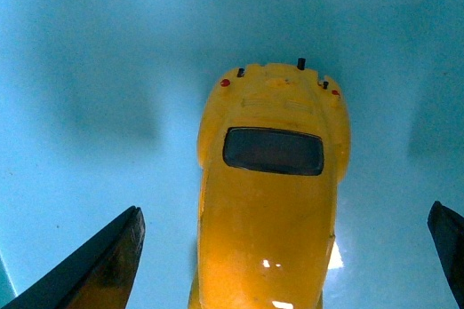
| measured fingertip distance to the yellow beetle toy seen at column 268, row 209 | 20 mm |
